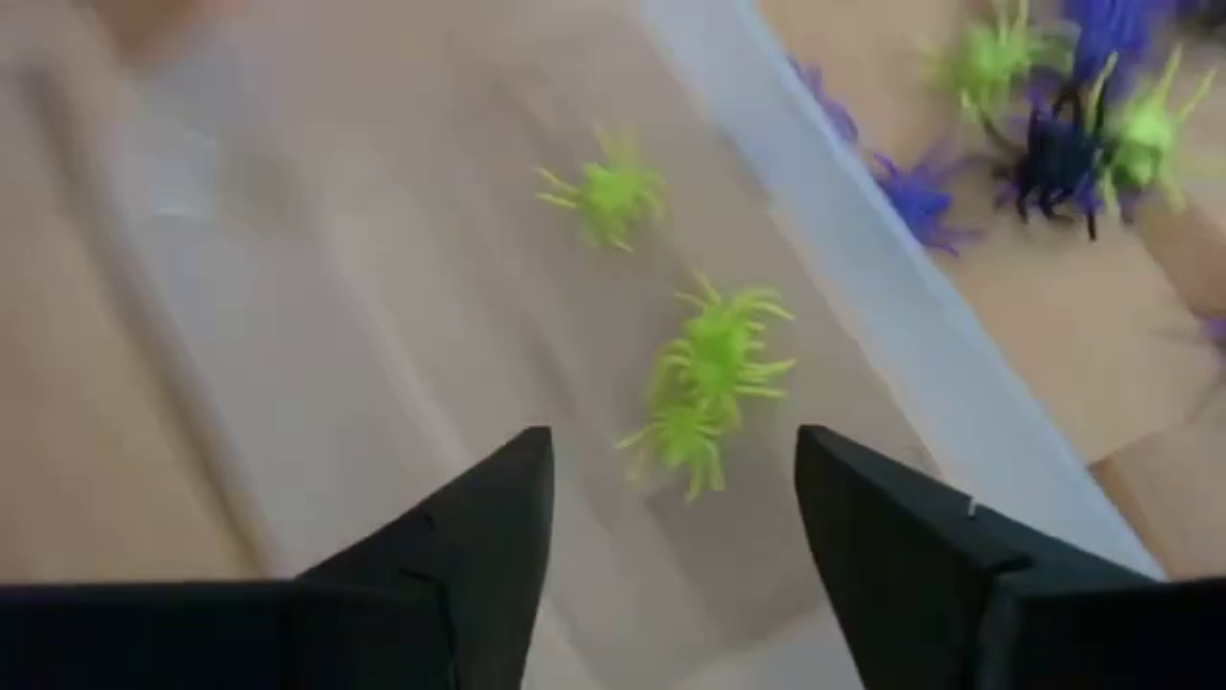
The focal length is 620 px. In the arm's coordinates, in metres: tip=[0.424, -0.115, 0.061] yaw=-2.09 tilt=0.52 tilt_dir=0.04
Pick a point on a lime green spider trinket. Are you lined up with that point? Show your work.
Lime green spider trinket: at (709, 374)
Where the gripper would land: (726, 431)
Error right in the image ≈ -0.003 m
Error up in the image ≈ 0.014 m
Image right, in the arm's axes = (cos(yaw), sin(yaw)) = (cos(-2.09), sin(-2.09)) = (-0.496, -0.868)
Image up, in the arm's axes = (-sin(yaw), cos(yaw)) = (0.868, -0.496)
Move = error right × image right + error up × image up = -0.003 × (-0.496, -0.868) + 0.014 × (0.868, -0.496) = (0.014, -0.004) m
New position = tip + move = (0.424, -0.115) + (0.014, -0.004) = (0.438, -0.119) m
Length of the move = √(0.014² + (-0.004)²) = 0.015 m
Lined up (within 0.02 m)? 0.015 < 0.02, so yes
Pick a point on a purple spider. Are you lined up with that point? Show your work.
Purple spider: at (922, 202)
Where the gripper would land: (726, 431)
Error right in the image ≈ 0.048 m
Error up in the image ≈ 0.056 m
Image right, in the arm's axes = (cos(yaw), sin(yaw)) = (cos(-2.09), sin(-2.09)) = (-0.496, -0.868)
Image up, in the arm's axes = (-sin(yaw), cos(yaw)) = (0.868, -0.496)
Move = error right × image right + error up × image up = 0.048 × (-0.496, -0.868) + 0.056 × (0.868, -0.496) = (0.025, -0.069) m
New position = tip + move = (0.424, -0.115) + (0.025, -0.069) = (0.449, -0.184) m
Length of the move = √(0.025² + (-0.069)²) = 0.073 m
Lined up (within 0.02 m)? 0.073 ≥ 0.02, so no
